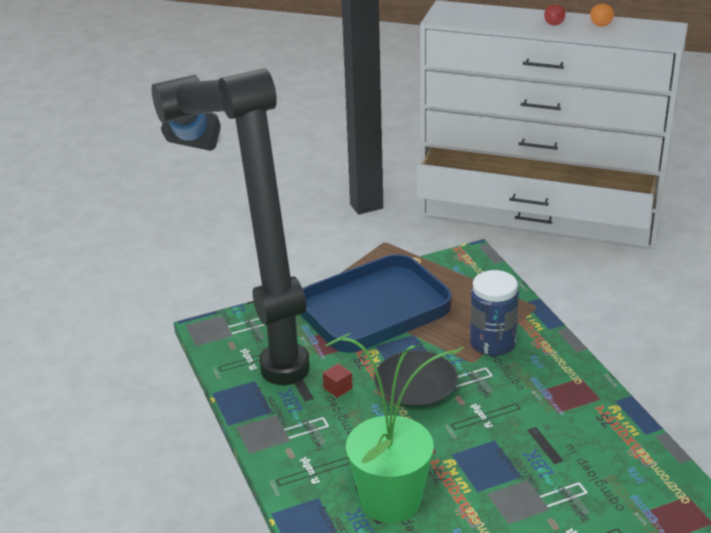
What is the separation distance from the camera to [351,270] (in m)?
2.27

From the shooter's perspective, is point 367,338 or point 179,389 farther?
point 179,389

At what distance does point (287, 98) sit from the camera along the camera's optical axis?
15.380 feet

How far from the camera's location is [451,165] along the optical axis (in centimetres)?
386.0

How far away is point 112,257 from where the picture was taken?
3.79 m

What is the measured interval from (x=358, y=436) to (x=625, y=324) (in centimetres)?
183.0

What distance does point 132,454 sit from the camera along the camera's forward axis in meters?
3.04

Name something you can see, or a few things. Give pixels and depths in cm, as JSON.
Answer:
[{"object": "jar", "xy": [494, 313], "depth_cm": 202.8}, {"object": "cube", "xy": [337, 380], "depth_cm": 199.4}]

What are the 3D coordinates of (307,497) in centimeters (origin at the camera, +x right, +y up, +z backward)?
(-7.5, -36.0, -182.2)

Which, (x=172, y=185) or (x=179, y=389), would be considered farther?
(x=172, y=185)

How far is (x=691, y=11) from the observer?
4.83 m

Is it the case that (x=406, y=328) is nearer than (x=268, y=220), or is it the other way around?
(x=268, y=220)

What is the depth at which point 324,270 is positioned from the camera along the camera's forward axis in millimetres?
3691

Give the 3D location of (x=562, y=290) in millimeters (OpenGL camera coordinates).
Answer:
(628, -72, -3564)

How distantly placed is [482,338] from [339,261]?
5.539 feet

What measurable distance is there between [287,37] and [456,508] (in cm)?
367.9

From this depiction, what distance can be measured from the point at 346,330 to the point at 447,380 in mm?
238

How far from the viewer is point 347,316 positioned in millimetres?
2194
